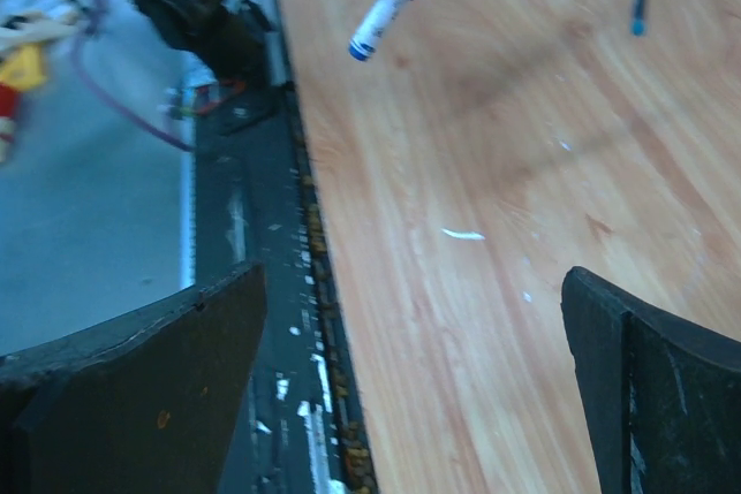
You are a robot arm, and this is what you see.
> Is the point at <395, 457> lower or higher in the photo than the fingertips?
lower
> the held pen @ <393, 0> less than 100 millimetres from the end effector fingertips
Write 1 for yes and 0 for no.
0
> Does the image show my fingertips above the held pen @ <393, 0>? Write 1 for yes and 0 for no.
0
